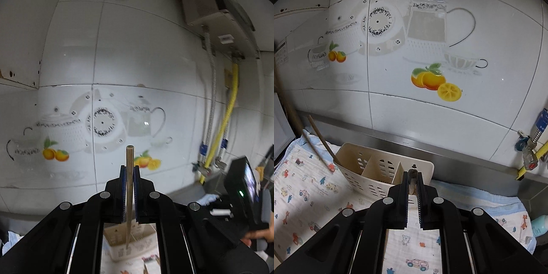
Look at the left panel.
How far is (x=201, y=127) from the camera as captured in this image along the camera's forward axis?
0.441 metres

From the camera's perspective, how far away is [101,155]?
0.307m

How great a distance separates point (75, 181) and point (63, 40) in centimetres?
34.6

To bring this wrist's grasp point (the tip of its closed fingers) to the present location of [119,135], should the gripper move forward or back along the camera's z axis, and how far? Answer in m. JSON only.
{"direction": "forward", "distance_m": 0.183}

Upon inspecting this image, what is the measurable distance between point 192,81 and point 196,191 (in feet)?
1.518

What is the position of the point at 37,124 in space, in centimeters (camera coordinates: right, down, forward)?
(-21.5, -2.6, 22.1)

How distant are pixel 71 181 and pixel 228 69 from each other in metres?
0.783

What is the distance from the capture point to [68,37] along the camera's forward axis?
7.71 inches

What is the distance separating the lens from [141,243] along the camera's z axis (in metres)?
0.247

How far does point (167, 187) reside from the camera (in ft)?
1.463

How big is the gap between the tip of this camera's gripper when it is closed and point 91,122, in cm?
18.6

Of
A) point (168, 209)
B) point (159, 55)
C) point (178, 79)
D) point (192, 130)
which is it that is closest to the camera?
point (168, 209)

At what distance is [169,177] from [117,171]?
200 millimetres

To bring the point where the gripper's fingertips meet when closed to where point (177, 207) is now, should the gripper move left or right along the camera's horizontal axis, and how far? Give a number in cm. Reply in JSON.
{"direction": "right", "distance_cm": 3.4}

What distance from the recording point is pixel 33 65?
0.151 metres

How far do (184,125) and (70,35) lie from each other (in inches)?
16.21

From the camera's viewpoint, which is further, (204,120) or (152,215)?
(204,120)

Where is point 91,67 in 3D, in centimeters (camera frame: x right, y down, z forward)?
(-9.8, -15.2, 24.2)

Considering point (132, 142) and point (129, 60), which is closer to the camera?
point (129, 60)

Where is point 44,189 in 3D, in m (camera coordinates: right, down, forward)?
(-0.243, 0.139, 0.257)

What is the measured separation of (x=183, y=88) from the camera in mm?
362

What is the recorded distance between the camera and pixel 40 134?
230mm

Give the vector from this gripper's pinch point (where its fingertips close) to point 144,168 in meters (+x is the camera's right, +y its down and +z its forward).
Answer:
(0.031, 0.059, 0.245)

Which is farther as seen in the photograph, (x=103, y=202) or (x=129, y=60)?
(x=129, y=60)

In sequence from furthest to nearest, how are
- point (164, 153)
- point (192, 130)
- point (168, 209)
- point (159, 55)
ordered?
point (192, 130) → point (164, 153) → point (159, 55) → point (168, 209)

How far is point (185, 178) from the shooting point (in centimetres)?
48.2

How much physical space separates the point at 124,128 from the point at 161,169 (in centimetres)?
19.0
